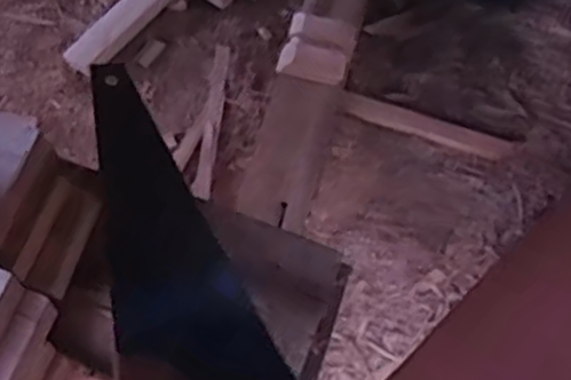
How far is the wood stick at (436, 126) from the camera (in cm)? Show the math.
Edge pixels: (342, 102), (511, 153)
Physical size ≈ 32.4 cm
Size in the image = √((511 − 342)² + (153 − 102)²) = 177 px
Focal length ≈ 800 px
Distance from the camera = focal length × physical size ÷ size in the image = 800 × 32.4 ÷ 177 = 146.4 cm
